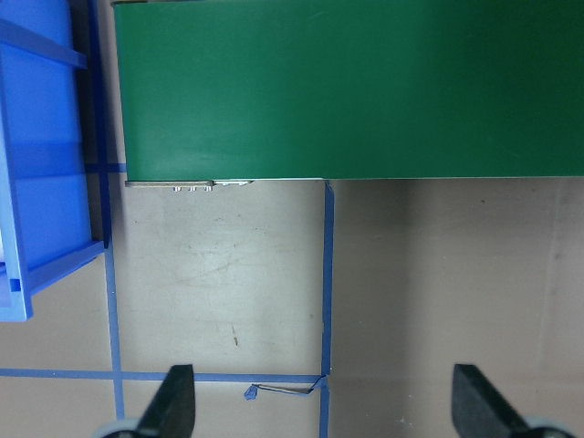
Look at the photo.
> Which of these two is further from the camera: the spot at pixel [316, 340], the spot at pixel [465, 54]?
the spot at pixel [316, 340]
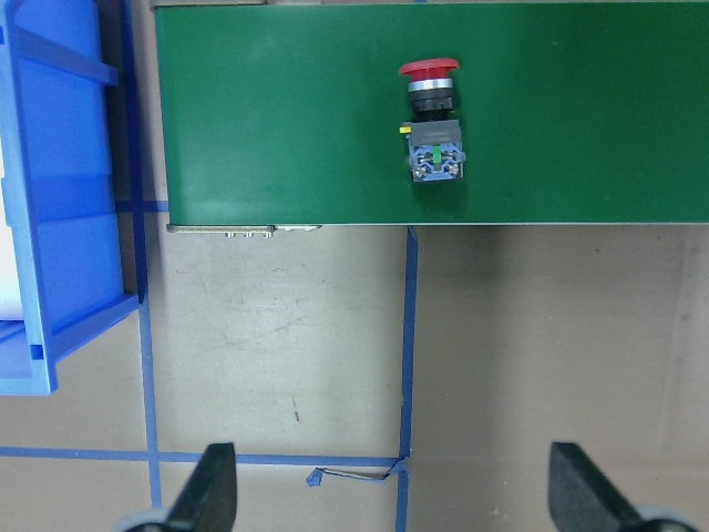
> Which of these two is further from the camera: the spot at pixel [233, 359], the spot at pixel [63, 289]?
the spot at pixel [233, 359]
